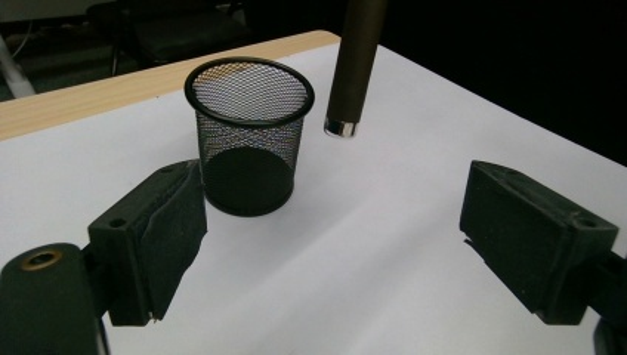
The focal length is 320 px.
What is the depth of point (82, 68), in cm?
146.3
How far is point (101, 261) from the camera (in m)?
0.066
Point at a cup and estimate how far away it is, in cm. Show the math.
Pixel: (249, 95)
Endpoints: (242, 56), (272, 210)
Apparent size = √((272 - 242)² + (210 - 56)²) = 157 px
Actual size ≈ 12.7 cm
Depth = focal length × actual size / apparent size = 320 × 12.7 / 157 = 25.9 cm
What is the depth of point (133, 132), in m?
0.319
